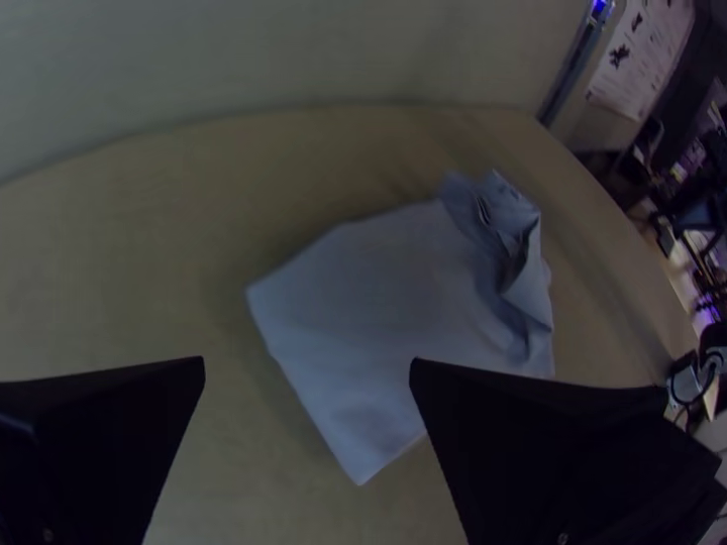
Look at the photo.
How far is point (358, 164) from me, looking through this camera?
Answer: 43.8 cm
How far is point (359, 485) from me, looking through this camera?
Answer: 22.6 cm
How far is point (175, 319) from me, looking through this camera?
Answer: 25.7 cm
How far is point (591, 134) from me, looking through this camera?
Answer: 117.2 cm
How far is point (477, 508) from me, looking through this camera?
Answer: 6.6 cm
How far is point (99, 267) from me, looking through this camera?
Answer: 25.8 cm
